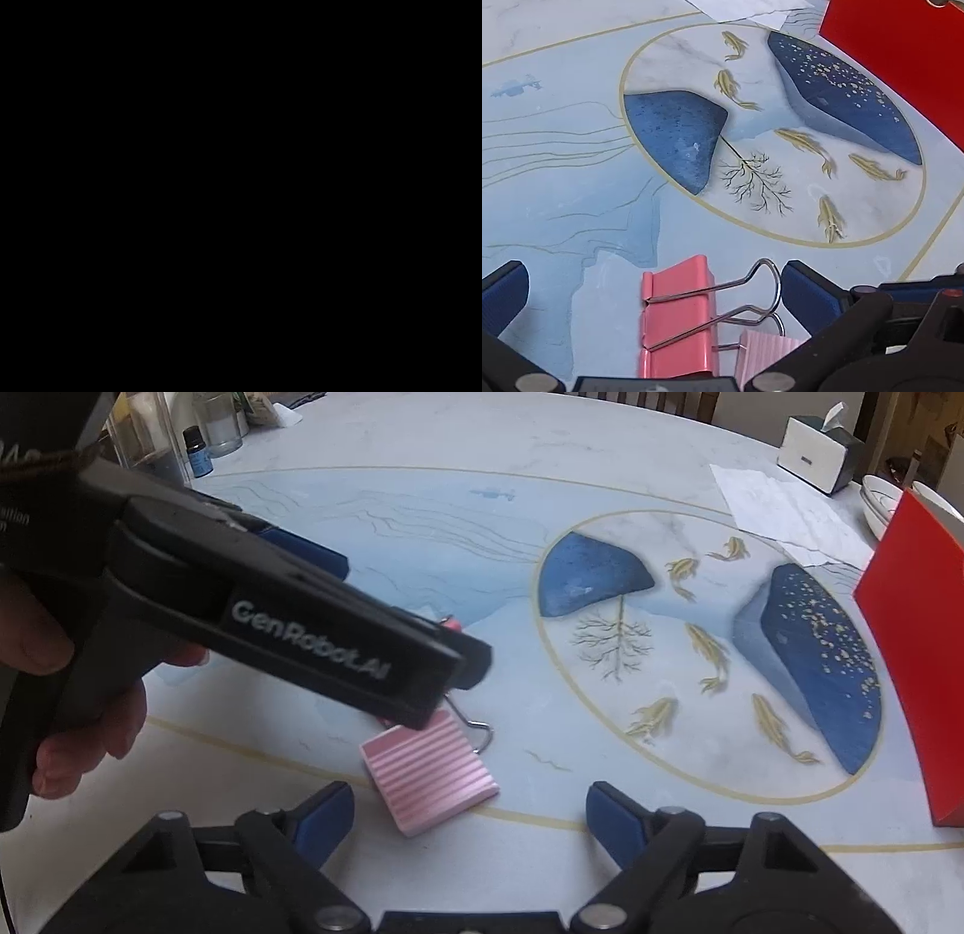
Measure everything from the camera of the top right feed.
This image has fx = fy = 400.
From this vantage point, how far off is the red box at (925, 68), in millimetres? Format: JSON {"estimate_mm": 332}
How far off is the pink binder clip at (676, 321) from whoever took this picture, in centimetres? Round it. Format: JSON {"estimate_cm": 16}
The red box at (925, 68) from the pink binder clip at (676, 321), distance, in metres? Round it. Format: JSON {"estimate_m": 0.32}
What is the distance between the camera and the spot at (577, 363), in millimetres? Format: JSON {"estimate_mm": 152}
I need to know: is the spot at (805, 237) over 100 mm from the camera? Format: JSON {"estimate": true}
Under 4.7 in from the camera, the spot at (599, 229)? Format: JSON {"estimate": false}
